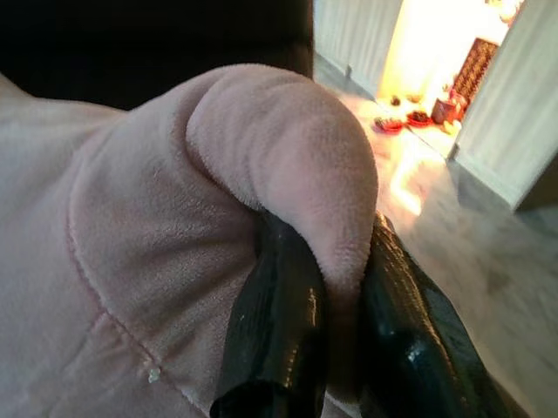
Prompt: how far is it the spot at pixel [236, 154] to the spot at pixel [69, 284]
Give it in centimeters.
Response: Around 5.7 centimeters.

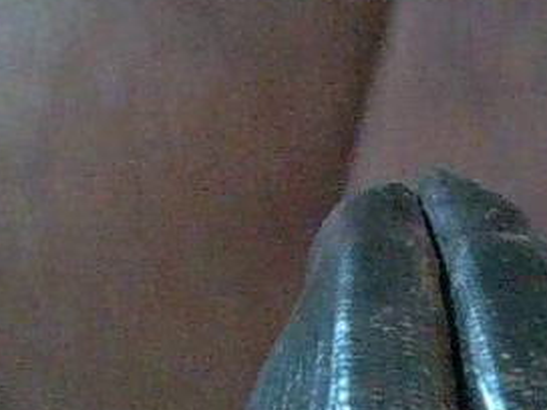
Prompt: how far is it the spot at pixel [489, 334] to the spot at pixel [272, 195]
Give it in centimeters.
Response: Around 27.6 centimeters.

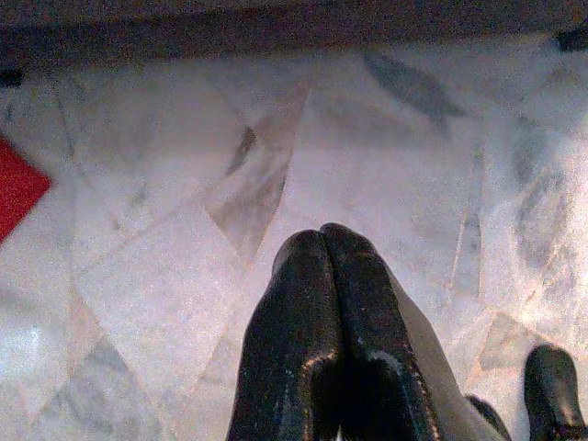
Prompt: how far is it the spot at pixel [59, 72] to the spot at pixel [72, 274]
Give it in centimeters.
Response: Around 47.5 centimeters.

